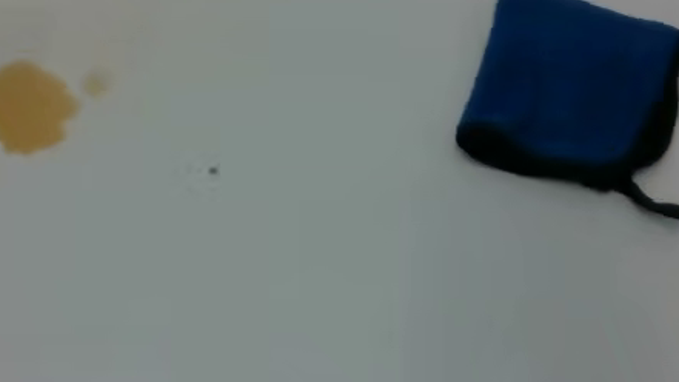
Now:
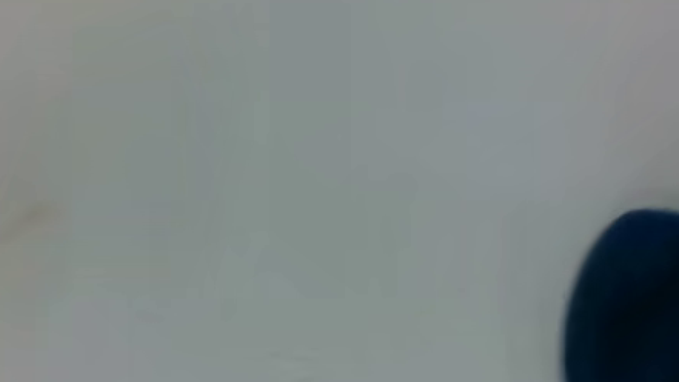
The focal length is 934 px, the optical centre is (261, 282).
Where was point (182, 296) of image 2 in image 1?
[127, 120]
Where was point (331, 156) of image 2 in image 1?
[233, 39]
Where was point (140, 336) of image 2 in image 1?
[96, 146]
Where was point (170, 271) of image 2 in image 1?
[119, 106]
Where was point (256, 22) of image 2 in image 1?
out of view
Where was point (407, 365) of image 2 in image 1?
[280, 157]
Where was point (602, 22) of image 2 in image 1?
out of view
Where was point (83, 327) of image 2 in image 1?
[52, 141]
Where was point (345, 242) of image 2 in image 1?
[241, 88]
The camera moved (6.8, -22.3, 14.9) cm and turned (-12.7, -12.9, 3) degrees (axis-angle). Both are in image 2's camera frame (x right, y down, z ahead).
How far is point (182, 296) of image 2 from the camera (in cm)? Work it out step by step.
Same point in image 1: (127, 120)
Lens distortion: small
Corrected for the turn = (127, 120) rotated by (12.7, 12.9, -3) degrees = (323, -102)
Parallax in y = -102 - 296 = -398 px
Pixels from centre = -102 - 282 = -384 px
Depth = (focal length * move down - pixels from centre * move ahead) / parallax = (934 * (-22.3) - (-384) * 14.9) / (-398) = (-20828.2 - (-5721.6)) / (-398) = -15106.6 / (-398) = 38.0 cm
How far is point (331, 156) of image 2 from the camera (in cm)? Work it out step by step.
Same point in image 1: (233, 39)
Lens distortion: small
Corrected for the turn = (233, 39) rotated by (12.7, 12.9, -3) degrees = (433, -211)
Parallax in y = -211 - 156 = -367 px
Pixels from centre = -211 - 282 = -493 px
Depth = (focal length * move down - pixels from centre * move ahead) / parallax = (934 * (-22.3) - (-493) * 14.9) / (-367) = (-20828.2 - (-7345.7)) / (-367) = -13482.5 / (-367) = 36.7 cm
